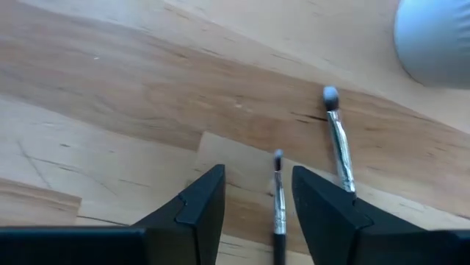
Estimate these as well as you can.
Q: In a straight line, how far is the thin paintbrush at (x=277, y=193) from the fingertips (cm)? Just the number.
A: 1.5
